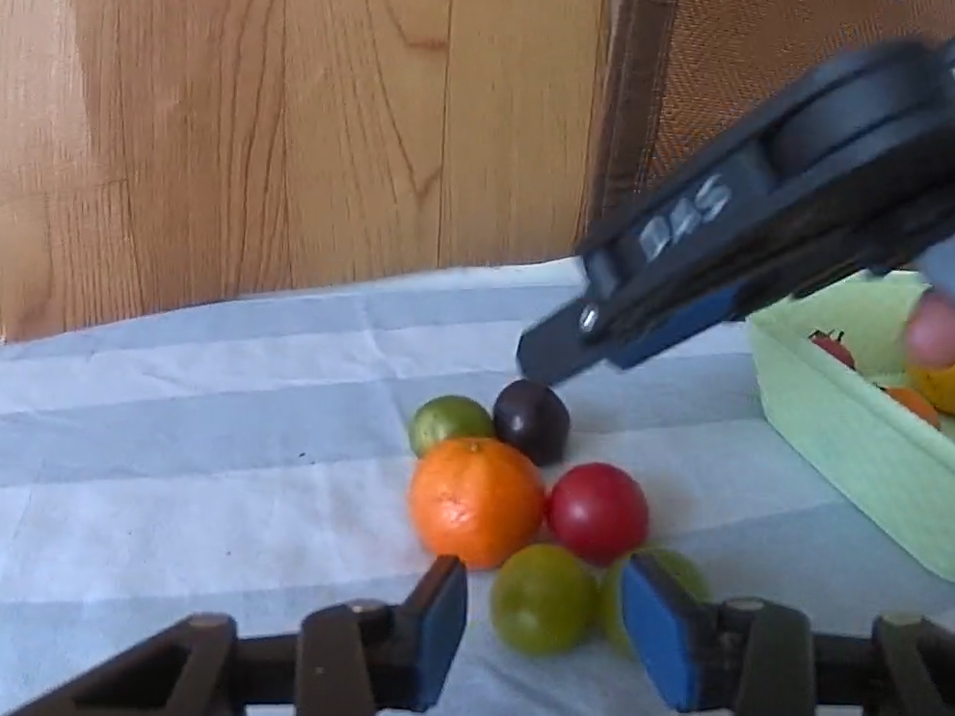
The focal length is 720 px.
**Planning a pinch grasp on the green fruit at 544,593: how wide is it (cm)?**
2.6

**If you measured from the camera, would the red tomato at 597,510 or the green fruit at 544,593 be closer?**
green fruit

